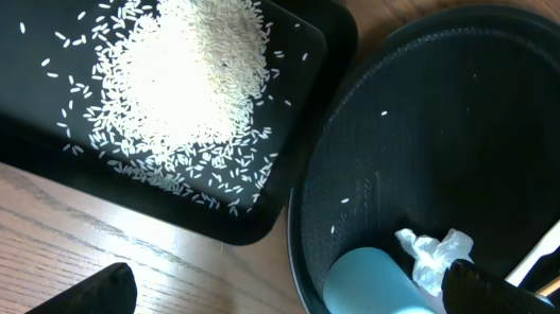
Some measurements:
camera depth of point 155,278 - 283 millimetres.
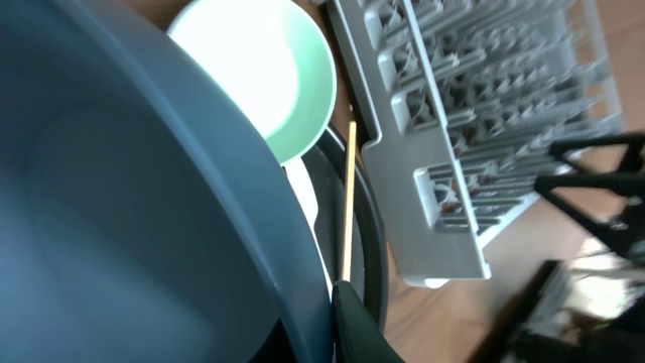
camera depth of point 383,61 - 291 millimetres.
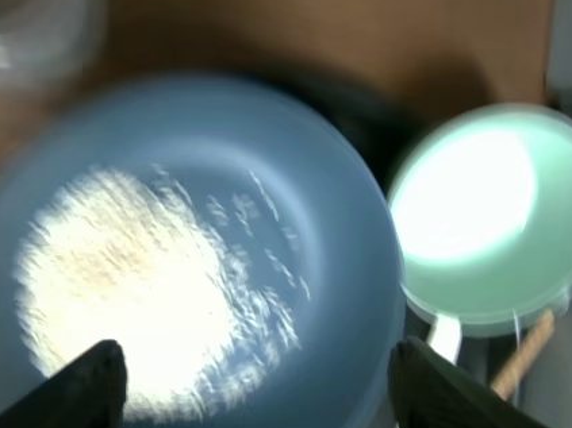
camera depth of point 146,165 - 214 millimetres.
